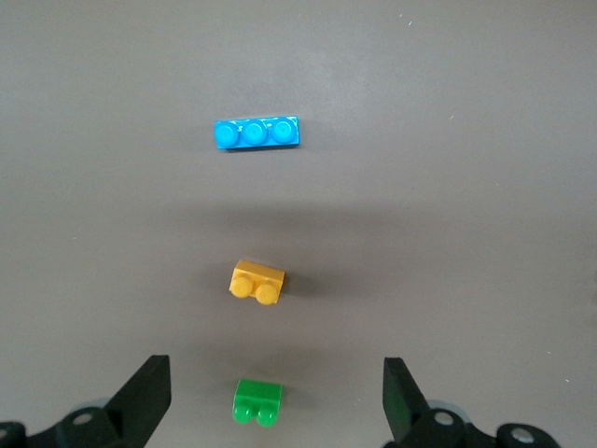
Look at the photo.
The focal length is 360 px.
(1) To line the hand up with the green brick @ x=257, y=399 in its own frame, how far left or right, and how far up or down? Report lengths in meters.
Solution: Go 0.049 meters to the left and 0.198 meters down.
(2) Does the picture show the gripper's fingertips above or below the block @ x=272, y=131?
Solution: In the picture, the gripper's fingertips are below the block @ x=272, y=131.
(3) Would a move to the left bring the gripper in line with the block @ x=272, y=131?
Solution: Yes.
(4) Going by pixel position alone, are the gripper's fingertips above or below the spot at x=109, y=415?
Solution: The gripper's fingertips appear above the spot at x=109, y=415 in the picture.
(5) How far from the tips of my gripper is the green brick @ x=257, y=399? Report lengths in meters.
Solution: Estimated at 0.371 meters.
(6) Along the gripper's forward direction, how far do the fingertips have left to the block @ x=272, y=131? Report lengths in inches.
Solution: Approx. 9.8 inches.
